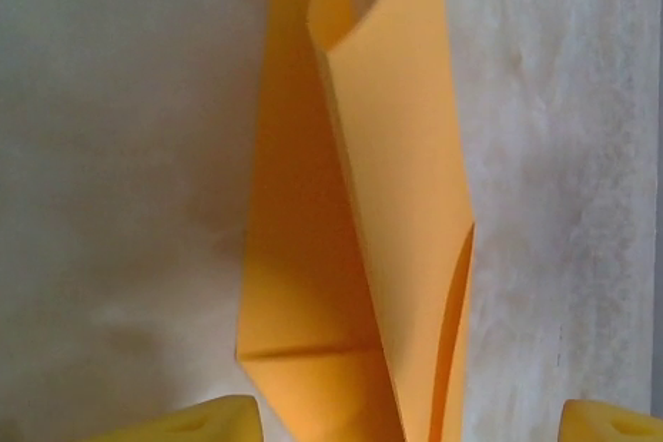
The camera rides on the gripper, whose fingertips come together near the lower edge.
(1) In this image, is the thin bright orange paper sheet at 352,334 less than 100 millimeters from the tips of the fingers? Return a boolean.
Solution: true
